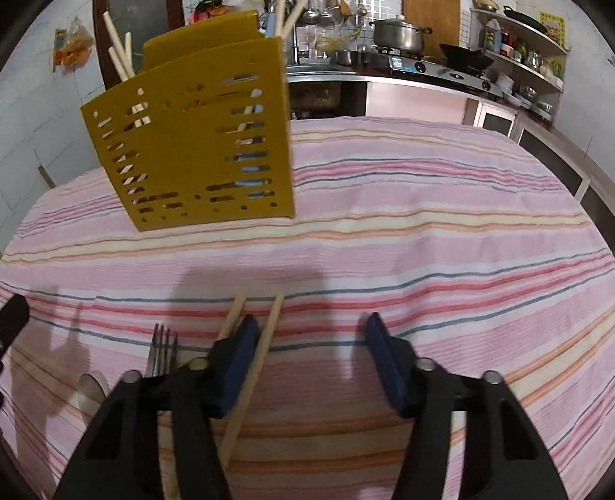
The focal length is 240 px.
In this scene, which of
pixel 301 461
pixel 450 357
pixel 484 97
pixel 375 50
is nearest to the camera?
pixel 301 461

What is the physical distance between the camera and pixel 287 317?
0.125 m

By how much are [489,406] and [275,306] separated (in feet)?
0.363

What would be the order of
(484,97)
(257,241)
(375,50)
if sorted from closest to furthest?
(257,241) < (484,97) < (375,50)

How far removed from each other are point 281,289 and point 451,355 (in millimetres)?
103

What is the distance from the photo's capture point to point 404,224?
0.165 metres

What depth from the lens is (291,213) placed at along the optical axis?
0.180m

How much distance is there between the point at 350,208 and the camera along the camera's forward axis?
180 millimetres

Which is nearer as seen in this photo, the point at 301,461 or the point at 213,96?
the point at 301,461

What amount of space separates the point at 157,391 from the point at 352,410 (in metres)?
0.083

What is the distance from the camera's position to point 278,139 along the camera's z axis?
0.453 ft

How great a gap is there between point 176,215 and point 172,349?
4.29 inches

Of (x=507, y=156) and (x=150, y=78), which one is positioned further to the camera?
(x=507, y=156)

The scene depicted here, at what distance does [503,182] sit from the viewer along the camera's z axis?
0.678 feet

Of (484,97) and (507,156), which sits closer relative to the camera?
(507,156)

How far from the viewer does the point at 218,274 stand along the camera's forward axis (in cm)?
14.6

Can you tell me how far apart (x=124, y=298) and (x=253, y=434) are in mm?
128

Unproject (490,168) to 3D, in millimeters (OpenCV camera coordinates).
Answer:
(226, -103, 224)

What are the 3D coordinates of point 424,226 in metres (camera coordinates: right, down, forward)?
(0.085, -0.017, 0.162)

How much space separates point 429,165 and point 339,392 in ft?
0.741

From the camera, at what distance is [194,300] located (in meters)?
0.133

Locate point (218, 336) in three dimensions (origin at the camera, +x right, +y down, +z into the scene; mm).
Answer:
(-47, 45, 116)

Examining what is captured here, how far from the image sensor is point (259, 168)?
0.152 m
